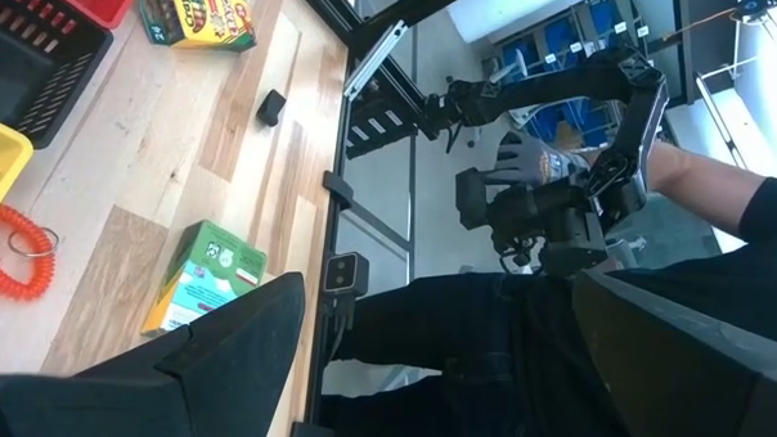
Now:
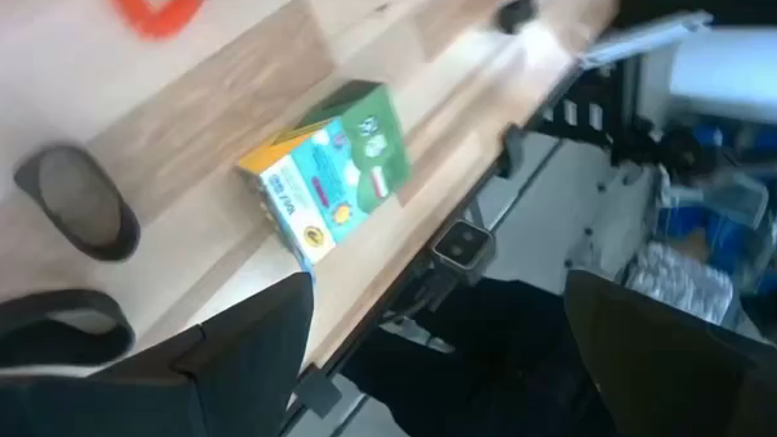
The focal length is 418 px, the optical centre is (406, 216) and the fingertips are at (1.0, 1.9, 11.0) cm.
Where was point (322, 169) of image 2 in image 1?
[199, 296]
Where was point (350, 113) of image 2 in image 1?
[194, 251]
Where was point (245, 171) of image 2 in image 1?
[149, 331]
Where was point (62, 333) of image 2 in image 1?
out of view
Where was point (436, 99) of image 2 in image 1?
[255, 197]
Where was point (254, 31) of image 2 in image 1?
[97, 249]
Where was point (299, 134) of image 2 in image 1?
[170, 286]
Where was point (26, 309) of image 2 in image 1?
out of view
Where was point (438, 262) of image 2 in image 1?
[336, 296]
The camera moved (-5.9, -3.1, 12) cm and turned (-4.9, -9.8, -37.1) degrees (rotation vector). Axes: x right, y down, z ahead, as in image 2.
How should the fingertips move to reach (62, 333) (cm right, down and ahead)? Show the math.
Match in image 1: out of view, so can't triangulate
Depth by eye: about 17.7 cm
Right of the camera: about -14.8 cm
Down from the camera: about 5.1 cm
From the fingertips = (right, down, depth) - fingertips = (-14.8, 5.1, 17.7) - (1.0, 1.9, 11.0) = (-15.8, 3.2, 6.7) cm
Between the fingers? no
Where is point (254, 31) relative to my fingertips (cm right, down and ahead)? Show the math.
Match in image 1: (97, 249)
Lens distortion: small
Without the rotation = (97, 249) rotated by (4.9, 9.8, 37.1) degrees = (237, 58)
Parallax in y = 58 - 31 = 27 px
Pixels from centre = 58 - 216 = -158 px
Depth = (focal length * move down - pixels from centre * move ahead) / parallax = (418 * (-3.1) - (-158) * 12) / 27 = (-1295.8 - (-1896)) / 27 = 600.2 / 27 = 22.2 cm
Right of the camera = (x - centre x) * depth / focal length = (254 - 406) * 22.2 / 418 = -8.1 cm
Down from the camera = (y - centre y) * depth / focal length = (31 - 216) * 22.2 / 418 = -9.8 cm
From the fingertips = (right, down, depth) - fingertips = (-8.1, -9.8, 22.2) - (1.0, 1.9, 11.0) = (-9.1, -11.7, 11.2) cm
Between the fingers? no
